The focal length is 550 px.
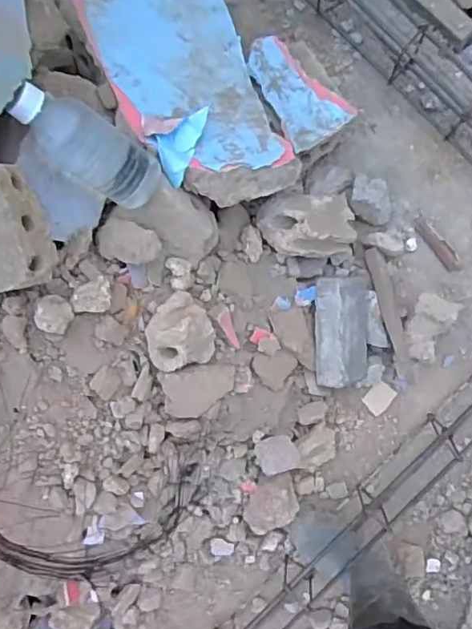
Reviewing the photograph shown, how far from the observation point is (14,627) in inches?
35.79

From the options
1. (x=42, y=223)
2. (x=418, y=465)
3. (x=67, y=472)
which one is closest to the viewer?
(x=42, y=223)

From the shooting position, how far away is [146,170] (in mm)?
875

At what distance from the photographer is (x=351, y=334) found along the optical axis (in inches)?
41.03

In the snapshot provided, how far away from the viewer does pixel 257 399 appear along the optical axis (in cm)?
100.2

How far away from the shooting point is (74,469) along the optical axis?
88.6cm

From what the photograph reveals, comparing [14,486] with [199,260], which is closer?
[14,486]

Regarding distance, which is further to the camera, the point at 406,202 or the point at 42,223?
the point at 406,202

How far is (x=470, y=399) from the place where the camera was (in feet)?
3.635

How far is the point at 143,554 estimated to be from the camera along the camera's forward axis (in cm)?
102.5

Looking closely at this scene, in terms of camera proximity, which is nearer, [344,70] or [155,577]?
[155,577]

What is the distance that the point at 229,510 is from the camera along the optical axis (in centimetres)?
107.7

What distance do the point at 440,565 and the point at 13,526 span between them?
2.645 feet

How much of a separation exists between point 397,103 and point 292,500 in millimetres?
857

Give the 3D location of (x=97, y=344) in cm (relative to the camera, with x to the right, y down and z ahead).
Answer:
(-21.9, 4.9, 88.0)

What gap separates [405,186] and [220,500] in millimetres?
776

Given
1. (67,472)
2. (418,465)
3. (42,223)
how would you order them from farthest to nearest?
(418,465), (67,472), (42,223)

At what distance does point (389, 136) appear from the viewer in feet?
3.935

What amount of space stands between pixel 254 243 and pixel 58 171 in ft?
1.267

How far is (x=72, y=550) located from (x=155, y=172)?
642 mm

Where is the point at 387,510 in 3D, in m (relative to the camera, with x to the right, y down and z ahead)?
(0.308, 0.399, 1.098)

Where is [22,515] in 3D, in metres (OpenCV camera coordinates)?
(-0.327, 0.310, 0.852)

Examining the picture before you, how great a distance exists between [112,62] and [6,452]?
2.140ft
